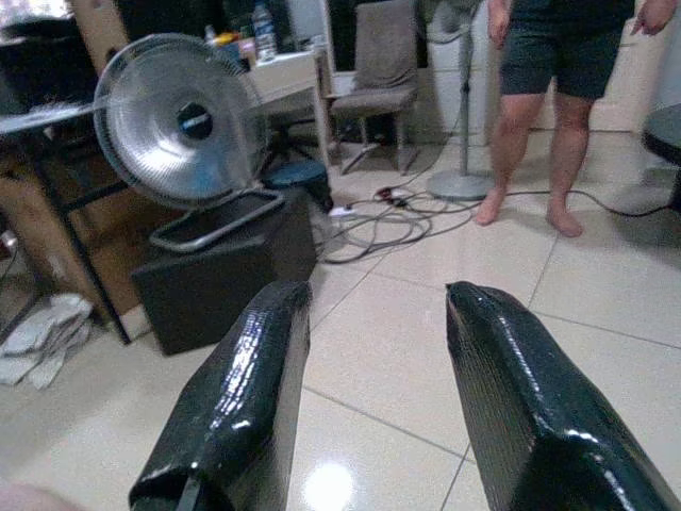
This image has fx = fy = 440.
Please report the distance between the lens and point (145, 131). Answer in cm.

105.5 cm.

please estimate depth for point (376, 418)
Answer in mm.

964 mm.

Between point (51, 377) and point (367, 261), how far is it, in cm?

99.2 cm.

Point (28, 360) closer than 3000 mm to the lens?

Yes.

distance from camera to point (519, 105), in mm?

1368 mm.

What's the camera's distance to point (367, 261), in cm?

149.8 cm.

